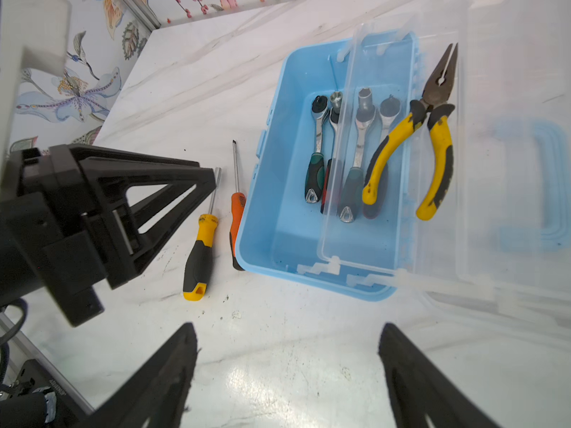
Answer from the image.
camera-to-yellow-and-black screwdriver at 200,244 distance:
0.327 m
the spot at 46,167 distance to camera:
0.116 m
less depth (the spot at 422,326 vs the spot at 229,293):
The spot at 422,326
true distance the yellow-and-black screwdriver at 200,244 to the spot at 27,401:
0.314 m
